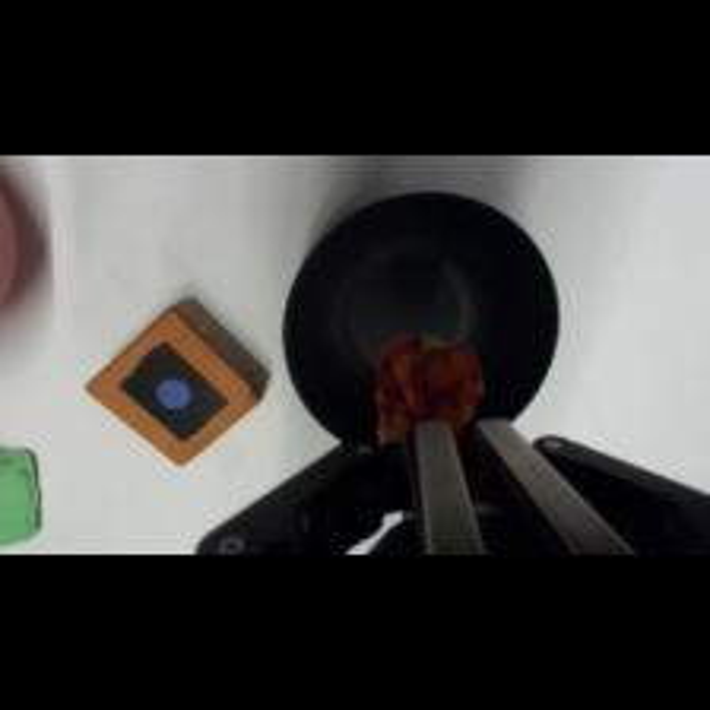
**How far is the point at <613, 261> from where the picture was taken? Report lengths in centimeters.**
Its depth is about 29.5 centimetres.

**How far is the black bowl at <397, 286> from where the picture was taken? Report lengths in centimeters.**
Its depth is about 28.8 centimetres.

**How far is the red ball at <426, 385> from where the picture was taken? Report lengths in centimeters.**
Its depth is about 12.9 centimetres.

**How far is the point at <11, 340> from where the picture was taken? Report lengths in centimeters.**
Its depth is about 28.6 centimetres.

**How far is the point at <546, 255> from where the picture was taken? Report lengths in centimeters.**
Its depth is about 29.1 centimetres.

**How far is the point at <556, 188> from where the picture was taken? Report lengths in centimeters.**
Its depth is about 27.7 centimetres.

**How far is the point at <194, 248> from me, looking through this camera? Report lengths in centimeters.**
The point at <194, 248> sits about 27.4 centimetres away.

